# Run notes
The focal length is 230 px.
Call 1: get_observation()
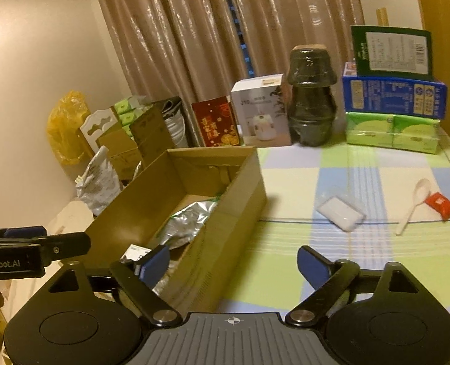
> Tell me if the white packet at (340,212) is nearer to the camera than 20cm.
No
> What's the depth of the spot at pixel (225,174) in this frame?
46.5cm
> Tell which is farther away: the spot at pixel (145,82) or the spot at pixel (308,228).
The spot at pixel (145,82)
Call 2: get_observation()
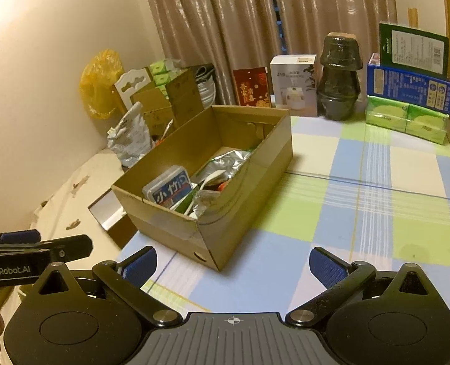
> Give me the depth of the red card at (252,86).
68.6cm
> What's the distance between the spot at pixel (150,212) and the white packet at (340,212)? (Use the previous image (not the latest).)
37.5cm
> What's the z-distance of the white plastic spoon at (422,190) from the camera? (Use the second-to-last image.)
34.3cm
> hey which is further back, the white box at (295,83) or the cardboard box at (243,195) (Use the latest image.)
The white box
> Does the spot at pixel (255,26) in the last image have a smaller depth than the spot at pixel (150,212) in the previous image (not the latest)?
No
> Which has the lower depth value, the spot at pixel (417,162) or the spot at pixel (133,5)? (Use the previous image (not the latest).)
The spot at pixel (417,162)
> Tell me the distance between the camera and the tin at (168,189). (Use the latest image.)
38.8cm
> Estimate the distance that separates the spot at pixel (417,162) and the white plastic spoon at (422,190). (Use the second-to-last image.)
12.2cm
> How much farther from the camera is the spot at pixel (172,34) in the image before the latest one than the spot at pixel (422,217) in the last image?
105.2cm
